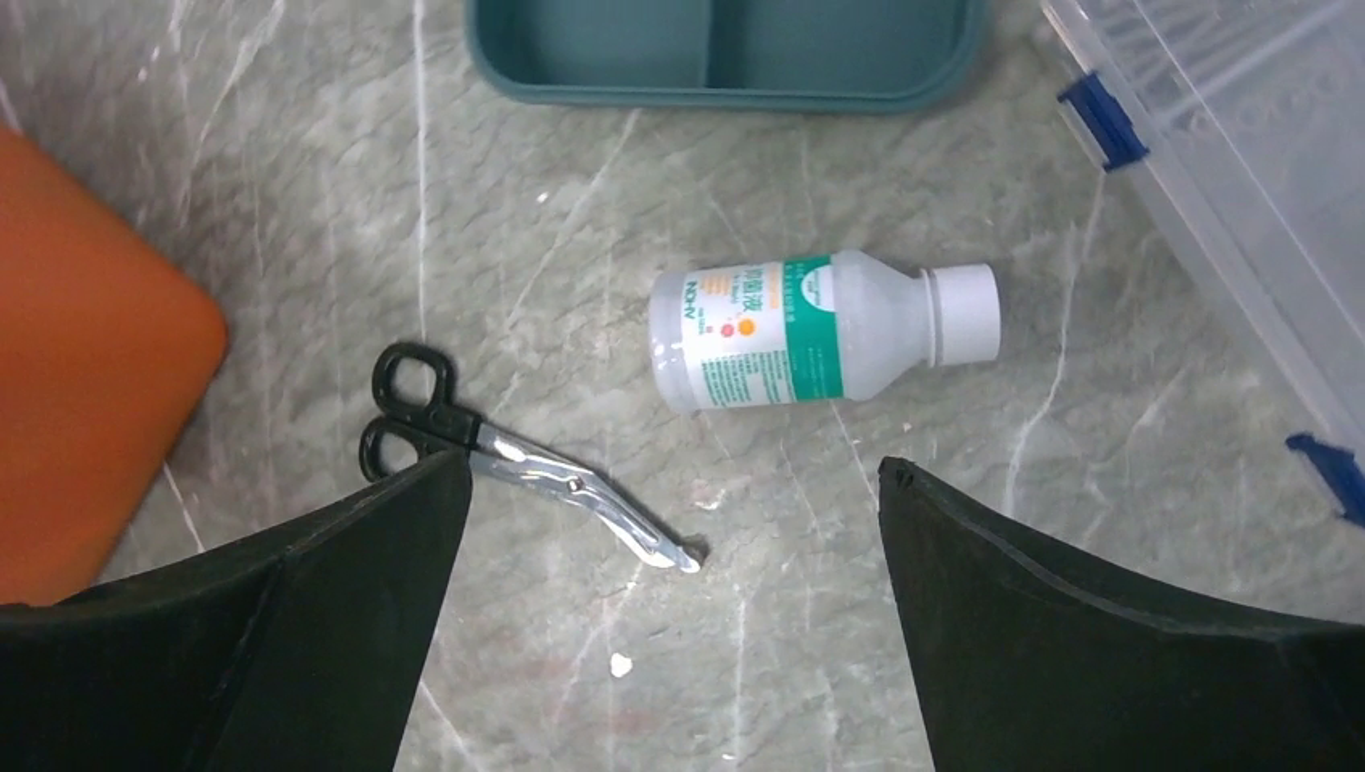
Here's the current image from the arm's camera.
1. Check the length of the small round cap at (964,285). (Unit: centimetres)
Around 2.7 cm
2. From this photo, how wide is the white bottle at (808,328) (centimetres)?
Around 4.1 cm
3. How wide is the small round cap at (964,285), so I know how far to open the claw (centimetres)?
Around 1.7 cm
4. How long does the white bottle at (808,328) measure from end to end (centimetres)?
Around 9.8 cm
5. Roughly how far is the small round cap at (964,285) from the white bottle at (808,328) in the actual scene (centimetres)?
Around 4.5 cm
